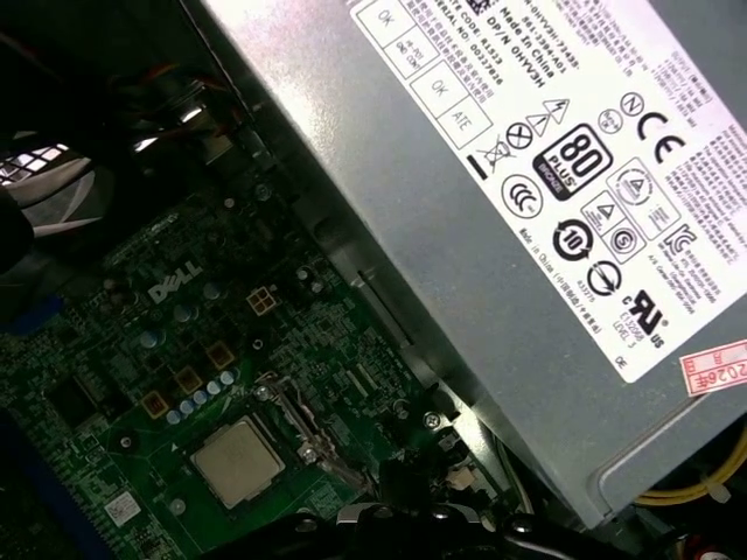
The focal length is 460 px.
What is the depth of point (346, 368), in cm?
21.7
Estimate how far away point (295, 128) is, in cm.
7.6
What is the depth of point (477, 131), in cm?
7.7
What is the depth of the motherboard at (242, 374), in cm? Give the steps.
Real size ≈ 16.0 cm
Opposite edges: (72, 497), (354, 294)
Apparent size = √((354 - 72)² + (497 - 294)²) = 347 px
Depth = focal length · real size / apparent size = 460 · 16.0 / 347 = 21.2 cm
